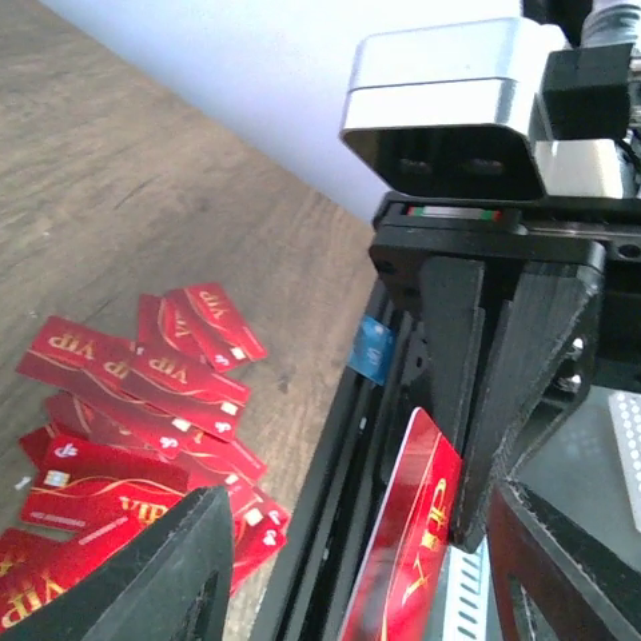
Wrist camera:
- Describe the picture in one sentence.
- Red and gold VIP cards lie in a loose pile on a wooden surface while a black robotic gripper holds another red card beside a black rail.
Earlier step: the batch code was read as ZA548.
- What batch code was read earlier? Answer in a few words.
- ZA548
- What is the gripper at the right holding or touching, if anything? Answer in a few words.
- A red card with gold lettering.
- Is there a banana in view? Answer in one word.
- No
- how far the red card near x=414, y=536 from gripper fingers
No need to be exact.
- 0.03 metres
